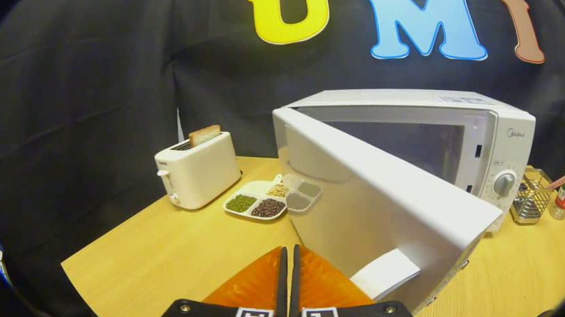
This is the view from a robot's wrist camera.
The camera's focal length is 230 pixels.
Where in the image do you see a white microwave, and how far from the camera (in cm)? (475, 132), 22 centimetres
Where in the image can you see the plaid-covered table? No plaid-covered table in this image.
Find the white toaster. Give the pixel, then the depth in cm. (197, 170), 49 centimetres
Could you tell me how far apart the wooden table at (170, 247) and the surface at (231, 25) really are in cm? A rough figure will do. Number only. 81
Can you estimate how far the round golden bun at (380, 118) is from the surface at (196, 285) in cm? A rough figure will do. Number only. Round golden bun not visible.
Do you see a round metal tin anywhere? No.
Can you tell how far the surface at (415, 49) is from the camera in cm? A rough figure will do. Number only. 48
